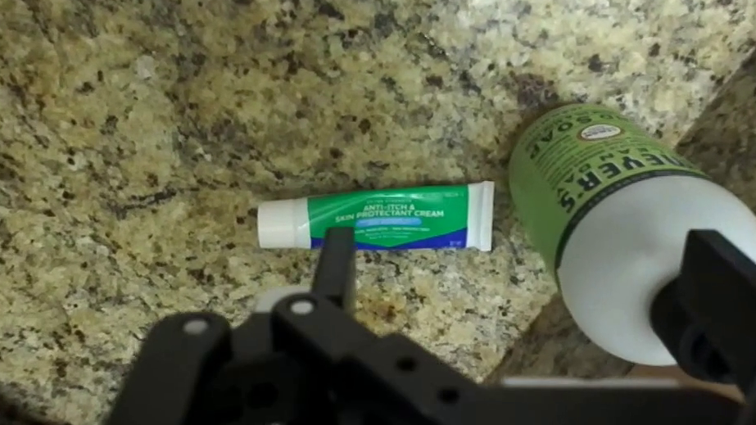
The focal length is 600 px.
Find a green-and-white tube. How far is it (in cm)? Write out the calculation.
Pixel: (391, 217)
Opposite edges: (257, 214), (492, 216)
Apparent span = sqrt((492 - 257)**2 + (216 - 214)**2) = 235 px
Real span ~ 11.6 cm
Distance from the camera = focal length * real span / apparent span = 600 * 11.6 / 235 = 29.6 cm
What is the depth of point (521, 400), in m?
0.09
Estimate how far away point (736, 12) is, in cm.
27.8
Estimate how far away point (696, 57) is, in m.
0.28
